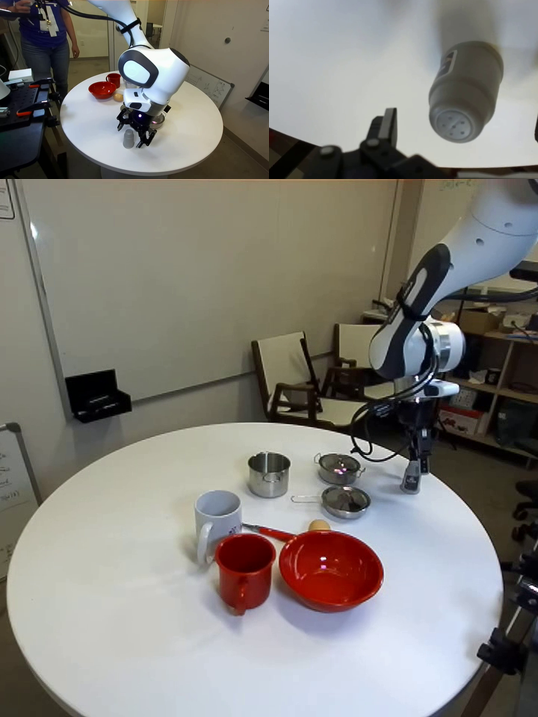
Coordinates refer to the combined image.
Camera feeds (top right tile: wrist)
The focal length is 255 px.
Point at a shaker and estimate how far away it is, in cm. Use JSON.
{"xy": [469, 75], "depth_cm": 14.7}
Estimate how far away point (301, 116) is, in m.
0.297
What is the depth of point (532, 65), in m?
0.189
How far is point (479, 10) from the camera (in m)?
0.178
